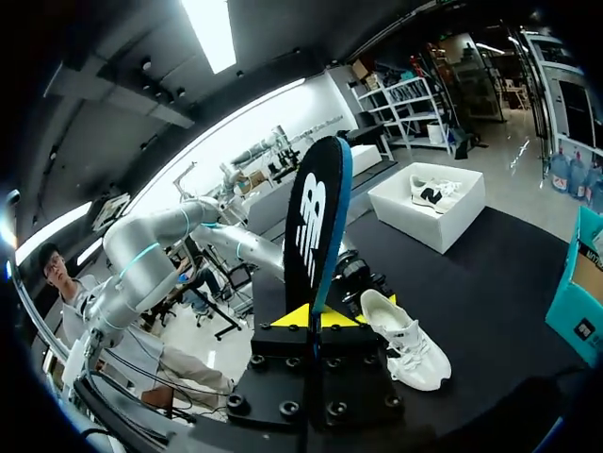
pixel (368, 297) depth value:
42 cm
pixel (205, 299) vs pixel (384, 209) farther:
pixel (205, 299)
further back: pixel (203, 361) or pixel (196, 310):
pixel (196, 310)
pixel (168, 186) depth value:
376 cm
pixel (222, 274) distance from lens:
192 cm
straight-line distance pixel (203, 361) to pixel (168, 186):
409 cm
distance pixel (205, 299) to pixel (384, 209):
180 cm
Euclidean pixel (196, 310)–pixel (368, 297):
264 cm
